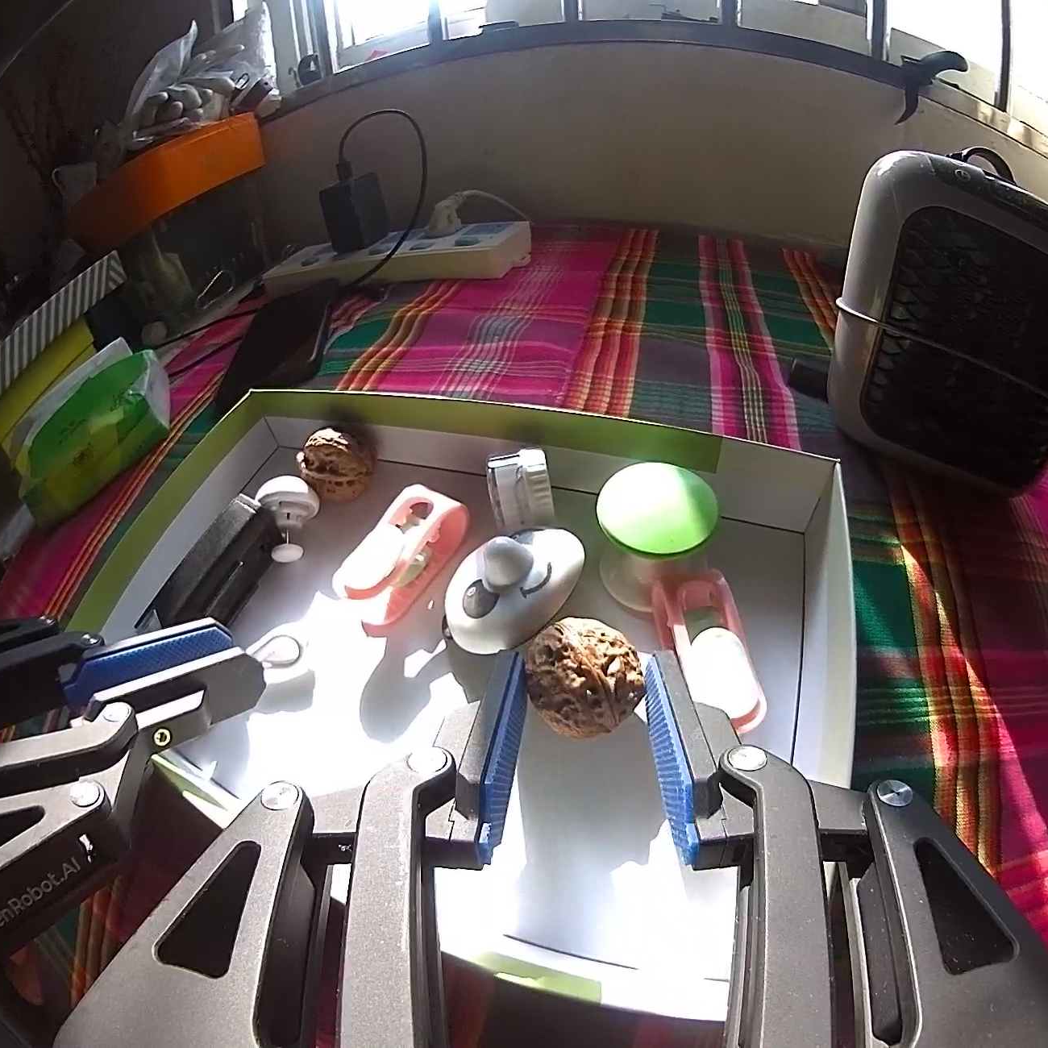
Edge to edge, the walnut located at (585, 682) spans 2.8 centimeters.
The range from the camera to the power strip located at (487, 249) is 30.5 centimeters.
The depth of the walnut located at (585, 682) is 11.0 centimeters.
